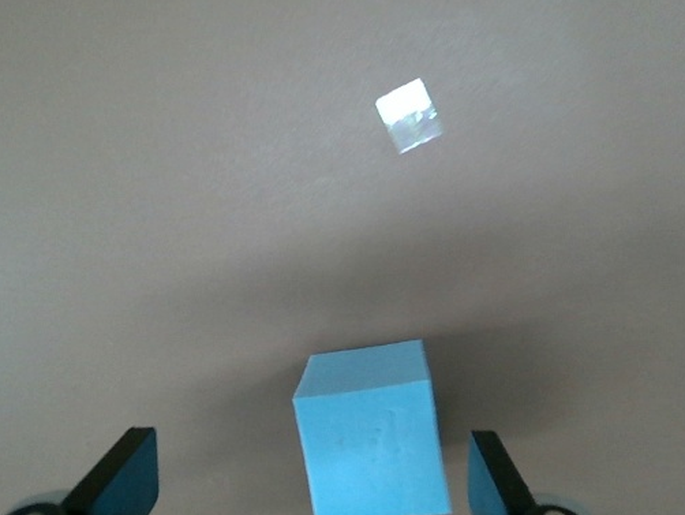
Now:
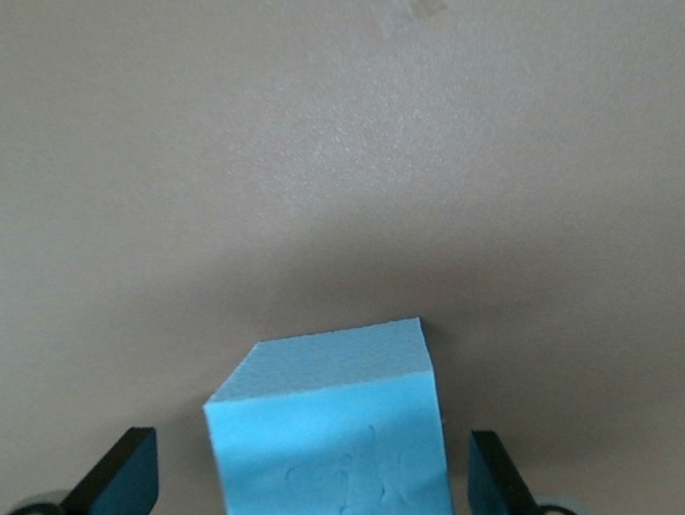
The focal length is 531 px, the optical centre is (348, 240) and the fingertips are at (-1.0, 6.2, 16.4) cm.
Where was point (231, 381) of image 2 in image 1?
[303, 383]
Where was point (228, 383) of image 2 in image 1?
[302, 383]
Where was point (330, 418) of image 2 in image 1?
[366, 407]
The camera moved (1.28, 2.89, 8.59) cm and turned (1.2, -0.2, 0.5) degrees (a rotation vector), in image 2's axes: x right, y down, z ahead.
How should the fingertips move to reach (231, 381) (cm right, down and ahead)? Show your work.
Match in image 1: (303, 383)
Lens distortion: small
Corrected for the turn = (303, 383) rotated by (-1.2, 0.2, -0.5) degrees = (306, 395)
Shift in x = 306 − 231 = 75 px
Pixels from centre = 306 − 348 = -42 px
Depth = (focal length × move right − pixels from centre × move ahead) ÷ shift = (531 × 1.28 − (-42) × 8.59) ÷ 75 = (679.68 − (-360.78)) ÷ 75 = 1040.46 ÷ 75 = 13.9 cm
Right of the camera = (x − centre x) × depth ÷ focal length = (231 − 348) × 13.9 ÷ 531 = -3.1 cm
Down from the camera = (y − centre y) × depth ÷ focal length = (381 − 240) × 13.9 ÷ 531 = 3.7 cm
From the fingertips = (right, down, depth) − fingertips = (-3.1, 3.7, 13.9) − (-1.0, 6.2, 16.4) = (-2.1, -2.5, -2.5) cm
Between the fingers? no
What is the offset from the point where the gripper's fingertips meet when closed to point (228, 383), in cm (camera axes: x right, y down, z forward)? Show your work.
Match in image 1: (302, 383)
Lens distortion: small
Corrected for the turn = (302, 383) rotated by (-1.2, 0.2, -0.5) degrees = (305, 395)
Shift in x = 305 − 228 = 77 px
Pixels from centre = 305 − 348 = -43 px
Depth = (focal length × move right − pixels from centre × move ahead) ÷ shift = (531 × 1.28 − (-43) × 8.59) ÷ 77 = (679.68 − (-369.37)) ÷ 77 = 1049.05 ÷ 77 = 13.6 cm
Right of the camera = (x − centre x) × depth ÷ focal length = (228 − 348) × 13.6 ÷ 531 = -3.1 cm
Down from the camera = (y − centre y) × depth ÷ focal length = (383 − 240) × 13.6 ÷ 531 = 3.7 cm
From the fingertips = (right, down, depth) − fingertips = (-3.1, 3.7, 13.6) − (-1.0, 6.2, 16.4) = (-2.1, -2.5, -2.8) cm
Between the fingers? no
